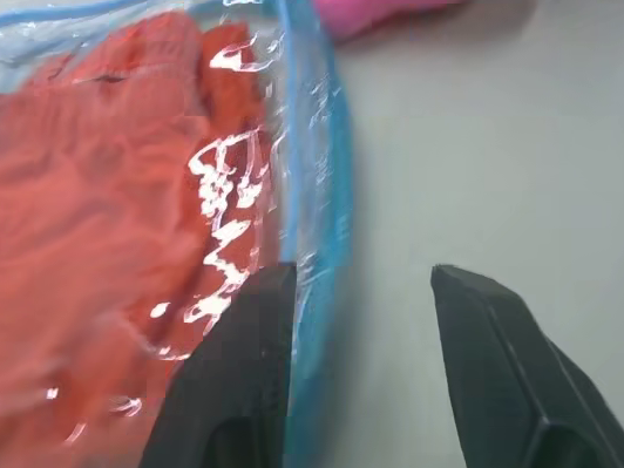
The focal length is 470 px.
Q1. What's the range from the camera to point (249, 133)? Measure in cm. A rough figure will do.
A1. 18

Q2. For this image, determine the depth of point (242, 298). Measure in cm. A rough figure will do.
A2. 8

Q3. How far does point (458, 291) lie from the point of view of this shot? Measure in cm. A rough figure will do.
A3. 8

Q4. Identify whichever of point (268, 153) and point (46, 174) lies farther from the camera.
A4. point (46, 174)

